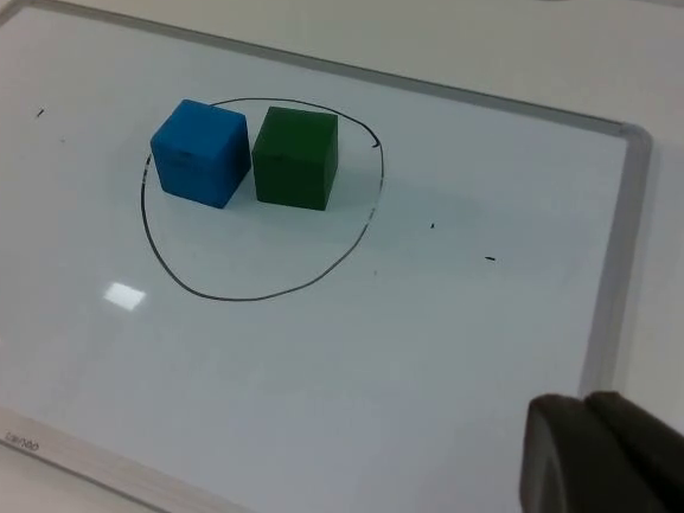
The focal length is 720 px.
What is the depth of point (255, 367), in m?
0.428
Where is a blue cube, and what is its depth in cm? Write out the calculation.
Pixel: (200, 146)
Endpoints: (187, 198), (214, 106)
Size in the image = √((214 − 187)² + (198 − 106)²) = 96 px
Physical size ≈ 6.8 cm
Depth = focal length × physical size / size in the image = 720 × 6.8 / 96 = 51.0 cm
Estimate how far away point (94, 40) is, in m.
0.658
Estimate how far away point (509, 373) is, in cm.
42.2
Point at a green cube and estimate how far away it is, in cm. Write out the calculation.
Pixel: (295, 154)
Endpoints: (289, 205), (301, 110)
Size in the image = √((301 − 289)² + (205 − 110)²) = 96 px
Physical size ≈ 6.5 cm
Depth = focal length × physical size / size in the image = 720 × 6.5 / 96 = 48.8 cm
